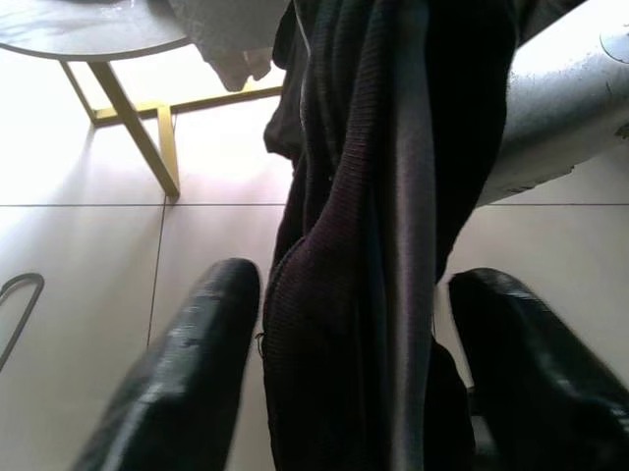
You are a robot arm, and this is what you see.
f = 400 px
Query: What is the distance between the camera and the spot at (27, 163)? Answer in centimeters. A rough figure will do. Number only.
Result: 90
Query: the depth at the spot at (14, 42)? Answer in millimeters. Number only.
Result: 456
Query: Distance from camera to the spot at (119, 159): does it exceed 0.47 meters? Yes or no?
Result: yes
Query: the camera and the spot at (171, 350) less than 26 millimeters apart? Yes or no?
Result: no
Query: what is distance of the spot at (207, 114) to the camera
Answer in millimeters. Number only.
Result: 948
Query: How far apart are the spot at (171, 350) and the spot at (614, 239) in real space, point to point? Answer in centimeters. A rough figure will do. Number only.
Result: 102
